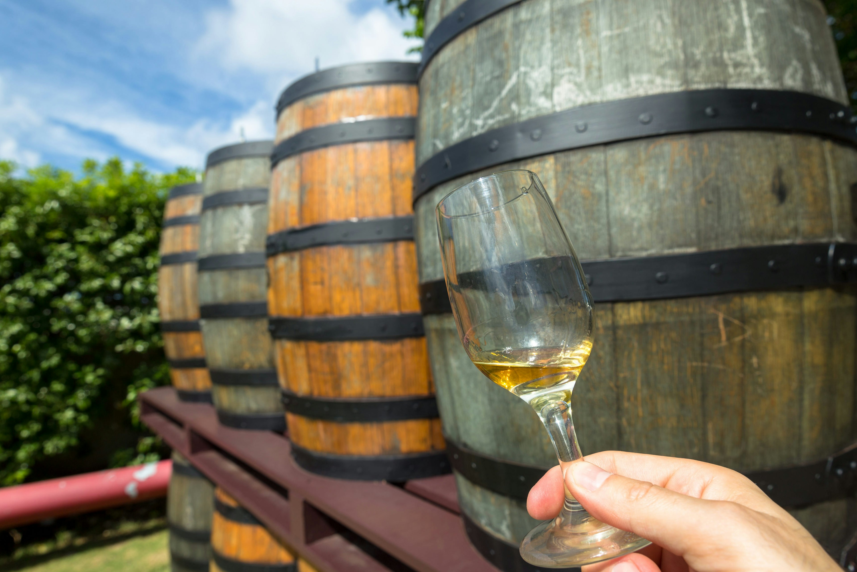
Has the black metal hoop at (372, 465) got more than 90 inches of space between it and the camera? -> no
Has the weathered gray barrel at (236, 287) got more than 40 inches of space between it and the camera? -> yes
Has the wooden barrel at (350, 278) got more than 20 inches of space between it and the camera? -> yes
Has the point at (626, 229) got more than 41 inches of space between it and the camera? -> no
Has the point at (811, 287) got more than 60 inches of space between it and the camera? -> no
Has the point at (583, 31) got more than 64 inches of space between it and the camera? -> no
